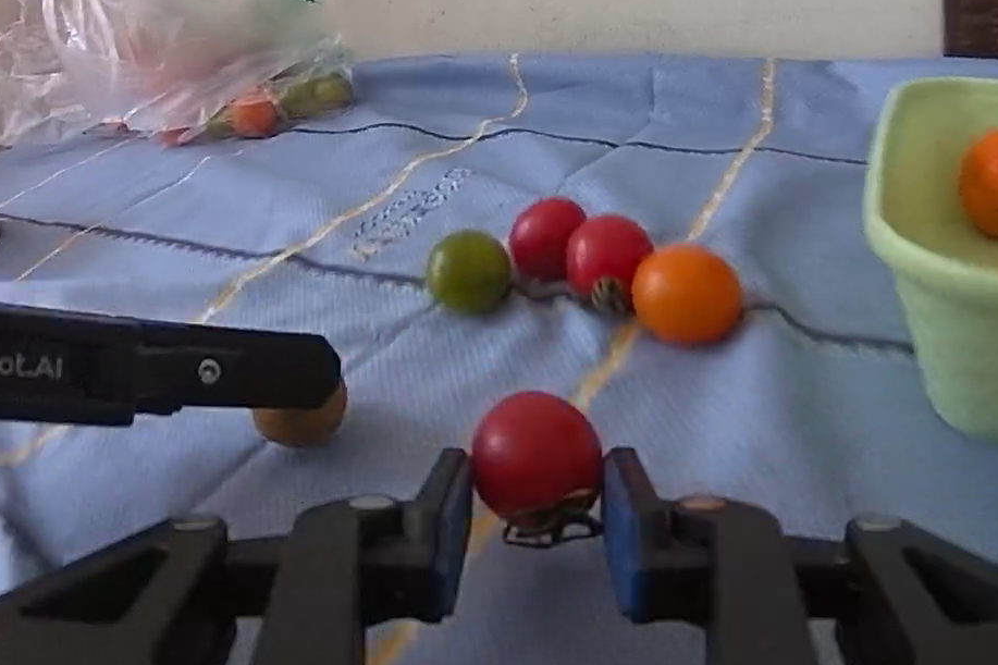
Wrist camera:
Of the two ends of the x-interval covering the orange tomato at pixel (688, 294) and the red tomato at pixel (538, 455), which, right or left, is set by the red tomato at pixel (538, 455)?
left
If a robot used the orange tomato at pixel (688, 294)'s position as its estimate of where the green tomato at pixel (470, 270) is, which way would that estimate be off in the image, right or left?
right
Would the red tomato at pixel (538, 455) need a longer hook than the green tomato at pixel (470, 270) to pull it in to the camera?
no
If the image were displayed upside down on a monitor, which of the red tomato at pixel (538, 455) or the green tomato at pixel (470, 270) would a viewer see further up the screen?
the red tomato
